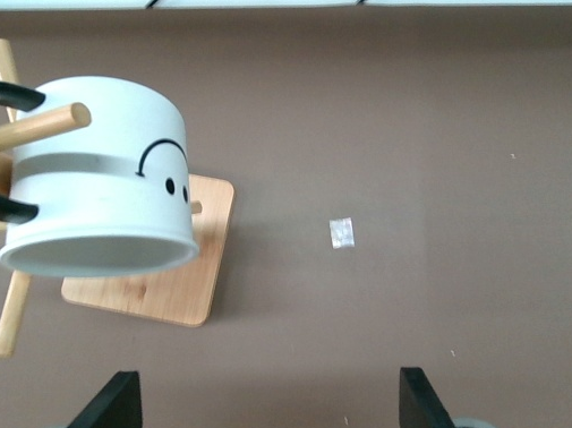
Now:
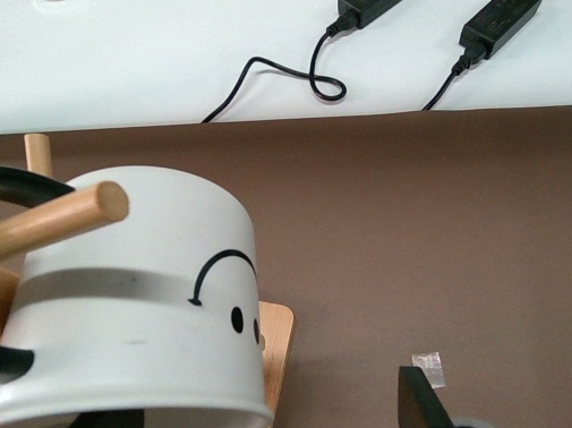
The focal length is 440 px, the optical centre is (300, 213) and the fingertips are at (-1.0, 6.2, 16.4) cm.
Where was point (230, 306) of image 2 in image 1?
[165, 177]
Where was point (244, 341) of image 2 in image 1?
[175, 199]
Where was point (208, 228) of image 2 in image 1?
[147, 124]
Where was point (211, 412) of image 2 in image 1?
[156, 243]
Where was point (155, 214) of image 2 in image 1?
[108, 115]
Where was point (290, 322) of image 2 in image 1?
[231, 194]
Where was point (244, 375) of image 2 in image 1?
[177, 220]
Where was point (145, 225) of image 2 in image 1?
[101, 123]
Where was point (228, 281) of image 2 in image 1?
[163, 161]
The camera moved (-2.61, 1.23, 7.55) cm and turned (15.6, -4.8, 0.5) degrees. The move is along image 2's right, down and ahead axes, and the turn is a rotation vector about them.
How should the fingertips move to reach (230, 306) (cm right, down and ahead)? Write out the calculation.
Same point in image 1: (165, 177)
Lens distortion: small
Without the rotation = (165, 177) rotated by (-15.6, 4.8, -0.5) degrees = (203, 298)
Disparity in x = 203 - 230 = -27 px
Pixels from centre = 203 - 300 = -97 px
Depth = (focal length × move right - pixels from centre × move ahead) / disparity = (440 × (-2.61) - (-97) × 7.55) / (-27) = (-1148.4 - (-732.35)) / (-27) = -416.05 / (-27) = 15.4 cm
Right of the camera = (x - centre x) × depth / focal length = (230 - 300) × 15.4 / 440 = -2.5 cm
Down from the camera = (y - centre y) × depth / focal length = (306 - 213) × 15.4 / 440 = 3.3 cm
Offset = (right, down, depth) - fingertips = (-2.5, 3.3, 15.4) - (-1.0, 6.2, 16.4) = (-1.5, -2.9, -1.0) cm
Would closing now pinch that exact spot? no
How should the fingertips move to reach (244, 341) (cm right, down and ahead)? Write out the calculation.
Same point in image 1: (175, 199)
Lens distortion: small
Without the rotation = (175, 199) rotated by (-15.6, 4.8, -0.5) degrees = (212, 321)
Disparity in x = 212 - 244 = -32 px
Pixels from centre = 212 - 300 = -88 px
Depth = (focal length × move right - pixels from centre × move ahead) / disparity = (440 × (-2.61) - (-88) × 7.55) / (-32) = (-1148.4 - (-664.4)) / (-32) = -484 / (-32) = 15.1 cm
Right of the camera = (x - centre x) × depth / focal length = (244 - 300) × 15.1 / 440 = -1.9 cm
Down from the camera = (y - centre y) × depth / focal length = (341 - 213) × 15.1 / 440 = 4.4 cm
Offset = (right, down, depth) - fingertips = (-1.9, 4.4, 15.1) - (-1.0, 6.2, 16.4) = (-0.9, -1.8, -1.3) cm
Would closing now pinch that exact spot? no
